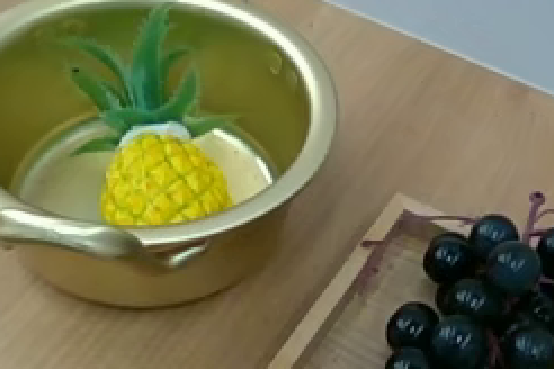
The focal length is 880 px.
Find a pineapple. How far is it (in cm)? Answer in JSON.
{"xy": [161, 181], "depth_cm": 35.7}
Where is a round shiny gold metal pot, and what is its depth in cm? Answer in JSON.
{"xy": [1, 104], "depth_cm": 39.2}
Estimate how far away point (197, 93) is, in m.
0.43
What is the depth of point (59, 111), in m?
0.43
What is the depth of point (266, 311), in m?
0.39
